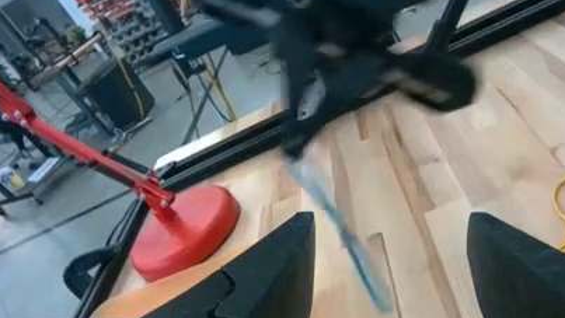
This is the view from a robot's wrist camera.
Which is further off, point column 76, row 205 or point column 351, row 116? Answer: point column 76, row 205
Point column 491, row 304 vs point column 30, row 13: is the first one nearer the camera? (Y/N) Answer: Y
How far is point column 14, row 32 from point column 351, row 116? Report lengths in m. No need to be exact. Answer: 4.4 meters
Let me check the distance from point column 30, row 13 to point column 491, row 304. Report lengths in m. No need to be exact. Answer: 5.0 meters
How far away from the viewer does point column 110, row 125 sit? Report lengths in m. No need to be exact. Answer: 4.3 meters
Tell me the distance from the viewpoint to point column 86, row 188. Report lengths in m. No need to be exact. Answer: 3.8 meters
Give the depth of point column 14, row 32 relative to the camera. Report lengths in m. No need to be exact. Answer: 4.2 meters
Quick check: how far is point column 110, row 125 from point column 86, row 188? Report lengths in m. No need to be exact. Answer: 0.7 meters
